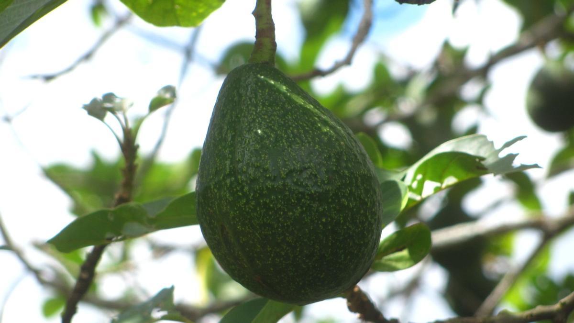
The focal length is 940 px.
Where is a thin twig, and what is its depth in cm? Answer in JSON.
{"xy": [171, 107], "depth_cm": 69.2}
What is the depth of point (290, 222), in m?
0.421
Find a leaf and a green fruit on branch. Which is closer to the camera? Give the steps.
Leaf: at (126, 223), depth ≈ 49.0 cm
Green fruit on branch: at (285, 191), depth ≈ 42.5 cm
Comparison: 42.5 < 49.0
Closer to the camera: green fruit on branch
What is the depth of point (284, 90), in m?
0.457
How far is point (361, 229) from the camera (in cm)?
43.6
